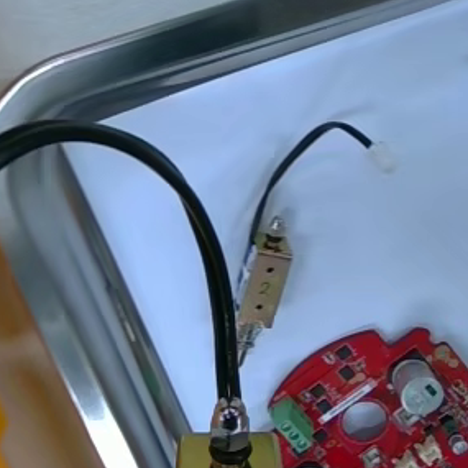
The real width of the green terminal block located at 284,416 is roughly 0.012 m.
